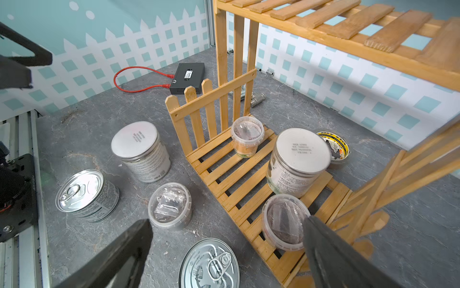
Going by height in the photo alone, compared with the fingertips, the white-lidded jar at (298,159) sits higher.
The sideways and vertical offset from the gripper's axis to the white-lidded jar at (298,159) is 11.1 centimetres to the right and 5.0 centimetres down.
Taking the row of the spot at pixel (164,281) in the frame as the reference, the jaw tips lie above it.
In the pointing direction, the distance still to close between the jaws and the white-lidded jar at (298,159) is 14.9 centimetres.
